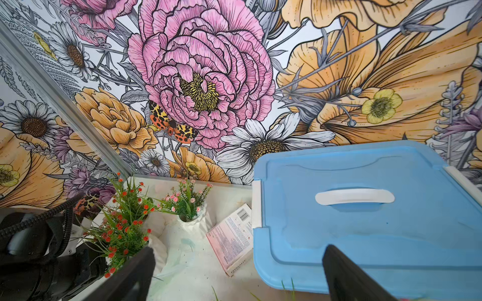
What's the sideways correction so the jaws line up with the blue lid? 22.8 cm to the right, roughly.
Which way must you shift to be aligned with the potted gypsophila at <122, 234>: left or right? Left, that's it.
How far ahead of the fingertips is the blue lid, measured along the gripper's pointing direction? Approx. 9.0 cm.
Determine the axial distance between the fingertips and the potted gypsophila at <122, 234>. Close to 19.8 cm.
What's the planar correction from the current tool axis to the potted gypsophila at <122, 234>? It's 25.4 cm to the left and 22.2 cm down in the gripper's frame.
